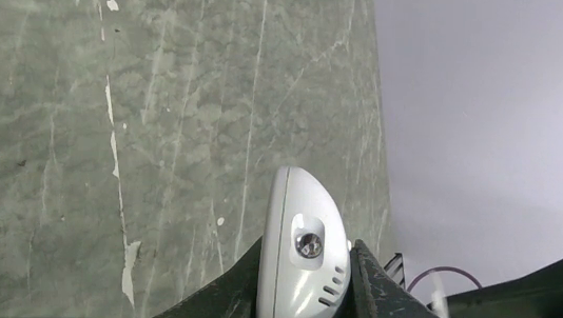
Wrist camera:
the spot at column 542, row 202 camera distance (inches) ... 27.1
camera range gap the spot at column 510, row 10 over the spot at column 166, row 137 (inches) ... 17.3
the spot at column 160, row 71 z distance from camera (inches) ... 10.8
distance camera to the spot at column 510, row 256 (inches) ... 28.0
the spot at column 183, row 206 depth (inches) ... 11.0
